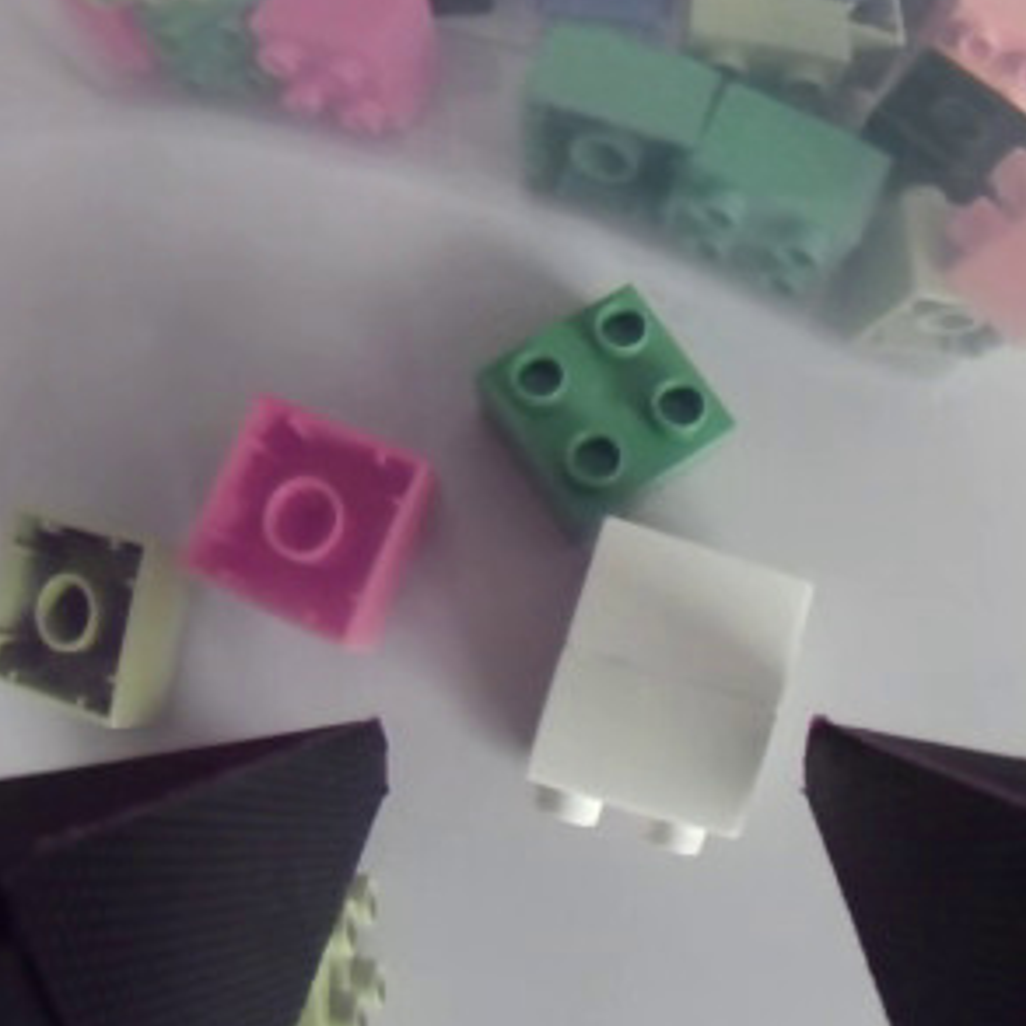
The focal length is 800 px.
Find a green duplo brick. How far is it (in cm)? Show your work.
Pixel: (604, 404)
Edge pixels: (522, 459), (680, 350)
Span in the image = √((680 − 522)² + (459 − 350)²) = 192 px
Actual span ≈ 3.2 cm
Distance from the camera = focal length × actual span / span in the image = 800 × 3.2 / 192 = 13.3 cm
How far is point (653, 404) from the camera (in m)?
0.124
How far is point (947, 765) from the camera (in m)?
0.073
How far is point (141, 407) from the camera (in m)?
0.139
